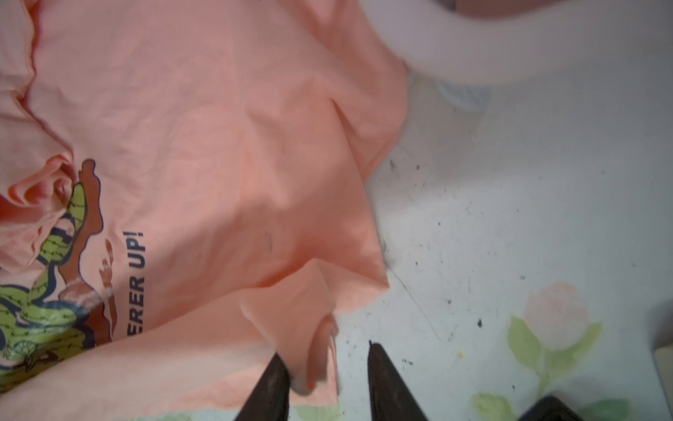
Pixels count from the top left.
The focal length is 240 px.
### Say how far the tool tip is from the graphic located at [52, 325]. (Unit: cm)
25.3

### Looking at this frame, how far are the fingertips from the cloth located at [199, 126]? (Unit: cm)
16.8

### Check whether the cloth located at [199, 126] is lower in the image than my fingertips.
no

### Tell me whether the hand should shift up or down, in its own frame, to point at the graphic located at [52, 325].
down

